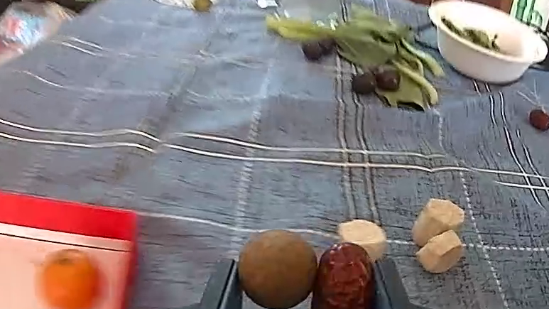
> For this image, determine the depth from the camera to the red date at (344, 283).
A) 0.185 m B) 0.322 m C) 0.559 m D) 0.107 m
D) 0.107 m
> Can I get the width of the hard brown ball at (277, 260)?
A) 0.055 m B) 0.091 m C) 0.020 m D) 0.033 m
C) 0.020 m
